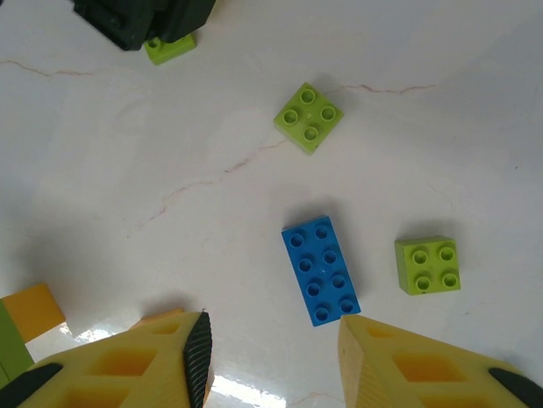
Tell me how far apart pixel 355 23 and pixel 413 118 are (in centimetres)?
7.4

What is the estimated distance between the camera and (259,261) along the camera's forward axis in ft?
0.773

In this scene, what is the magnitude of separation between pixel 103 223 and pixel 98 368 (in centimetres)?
19.6

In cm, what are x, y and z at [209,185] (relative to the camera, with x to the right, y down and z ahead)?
(-4.3, -1.3, 23.6)

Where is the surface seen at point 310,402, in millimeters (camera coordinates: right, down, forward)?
(27, 137, 237)

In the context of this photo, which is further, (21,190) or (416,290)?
(21,190)

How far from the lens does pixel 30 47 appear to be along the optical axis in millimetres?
240

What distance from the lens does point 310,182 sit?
0.763ft

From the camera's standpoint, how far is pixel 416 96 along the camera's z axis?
227mm

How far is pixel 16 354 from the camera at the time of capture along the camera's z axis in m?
0.193

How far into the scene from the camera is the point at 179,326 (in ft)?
0.264

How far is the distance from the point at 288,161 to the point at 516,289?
17.3cm

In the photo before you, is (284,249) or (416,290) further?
(284,249)

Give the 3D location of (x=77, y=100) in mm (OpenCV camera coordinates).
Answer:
(-136, -73, 239)

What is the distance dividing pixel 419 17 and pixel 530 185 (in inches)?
5.19

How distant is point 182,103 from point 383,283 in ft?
0.602

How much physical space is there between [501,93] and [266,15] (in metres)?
0.163

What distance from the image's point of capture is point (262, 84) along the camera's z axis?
23.2cm

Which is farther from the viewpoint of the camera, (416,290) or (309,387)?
(309,387)

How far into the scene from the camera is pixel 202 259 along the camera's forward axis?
0.780 feet

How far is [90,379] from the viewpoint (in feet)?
0.195
